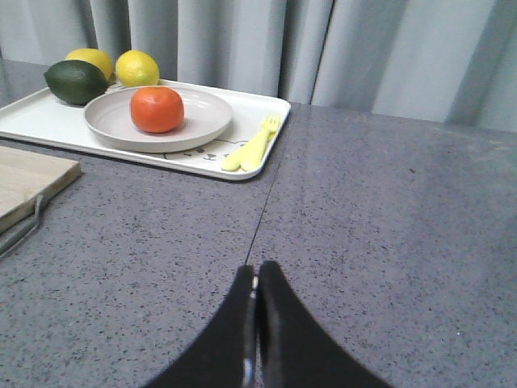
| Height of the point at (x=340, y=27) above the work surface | 12.8 cm |
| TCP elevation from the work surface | 15.4 cm |
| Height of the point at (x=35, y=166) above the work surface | 1.5 cm |
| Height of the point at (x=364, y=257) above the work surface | 0.0 cm |
